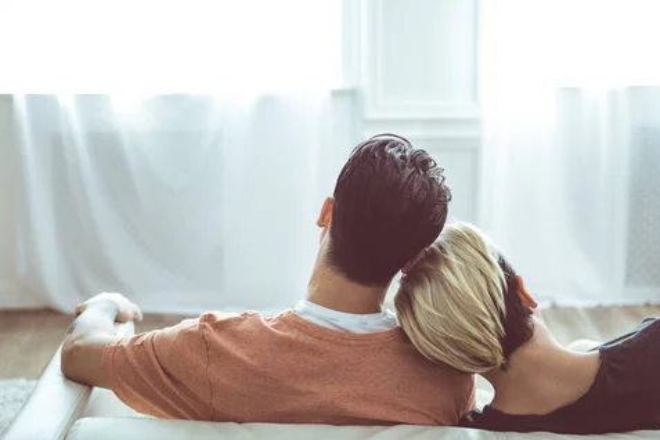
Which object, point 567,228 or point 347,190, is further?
point 567,228

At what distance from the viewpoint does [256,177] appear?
3.45 meters

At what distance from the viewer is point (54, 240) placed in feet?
11.5

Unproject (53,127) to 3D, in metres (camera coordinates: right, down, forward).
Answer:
(-1.00, -0.33, 3.45)

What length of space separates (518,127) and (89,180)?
1580 mm

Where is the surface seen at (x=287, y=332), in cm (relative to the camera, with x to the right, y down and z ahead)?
(-6, 16, 137)

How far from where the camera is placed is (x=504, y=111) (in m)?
3.41

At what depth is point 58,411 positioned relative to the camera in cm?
131

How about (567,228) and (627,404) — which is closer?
(627,404)

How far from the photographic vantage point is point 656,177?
11.7 ft

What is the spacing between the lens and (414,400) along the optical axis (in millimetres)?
1370

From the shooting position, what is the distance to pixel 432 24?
11.0 ft

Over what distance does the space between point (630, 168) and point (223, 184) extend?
5.00 ft

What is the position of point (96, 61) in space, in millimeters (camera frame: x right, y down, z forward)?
(-834, -565, 3388)

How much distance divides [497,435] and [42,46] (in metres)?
2.62

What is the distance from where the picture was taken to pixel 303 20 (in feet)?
11.0

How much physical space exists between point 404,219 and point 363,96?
2106mm

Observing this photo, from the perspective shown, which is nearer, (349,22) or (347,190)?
(347,190)

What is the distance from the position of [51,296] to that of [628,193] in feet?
7.17

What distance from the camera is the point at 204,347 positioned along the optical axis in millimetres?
1364

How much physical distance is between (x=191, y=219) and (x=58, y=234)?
1.63ft
